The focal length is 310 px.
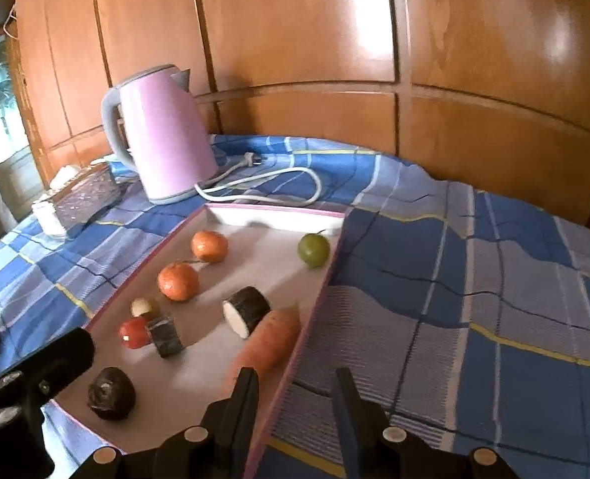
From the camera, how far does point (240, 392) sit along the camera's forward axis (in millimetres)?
91

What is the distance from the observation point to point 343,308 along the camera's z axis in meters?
0.253

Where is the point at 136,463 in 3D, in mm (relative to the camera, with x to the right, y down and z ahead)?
(-44, 58, 58)

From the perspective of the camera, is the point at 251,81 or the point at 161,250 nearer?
the point at 161,250

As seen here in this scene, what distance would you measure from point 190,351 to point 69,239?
1.488 ft

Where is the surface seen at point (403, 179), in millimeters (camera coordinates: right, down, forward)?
(171, -100, 467)

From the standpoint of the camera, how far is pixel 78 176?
507 mm

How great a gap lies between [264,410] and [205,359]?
0.232 feet

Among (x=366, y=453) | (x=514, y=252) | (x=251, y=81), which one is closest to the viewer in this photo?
(x=366, y=453)

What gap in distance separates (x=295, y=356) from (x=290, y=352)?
0.056 ft

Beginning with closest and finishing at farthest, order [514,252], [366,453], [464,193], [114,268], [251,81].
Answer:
1. [366,453]
2. [514,252]
3. [114,268]
4. [464,193]
5. [251,81]

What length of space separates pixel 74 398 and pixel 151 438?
3.65 inches

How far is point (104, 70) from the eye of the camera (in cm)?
68.3

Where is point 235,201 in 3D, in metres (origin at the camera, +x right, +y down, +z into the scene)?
(-0.090, -0.059, 0.461)

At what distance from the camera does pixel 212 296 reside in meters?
0.287

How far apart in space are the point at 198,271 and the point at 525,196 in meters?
0.530

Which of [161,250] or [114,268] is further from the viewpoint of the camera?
[114,268]

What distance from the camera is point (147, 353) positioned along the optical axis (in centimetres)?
23.1

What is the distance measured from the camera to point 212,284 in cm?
30.4

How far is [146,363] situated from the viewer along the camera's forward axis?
8.73 inches

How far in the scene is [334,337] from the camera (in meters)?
0.231

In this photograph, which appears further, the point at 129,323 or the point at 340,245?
the point at 340,245

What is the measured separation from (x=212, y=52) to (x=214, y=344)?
1.947 ft
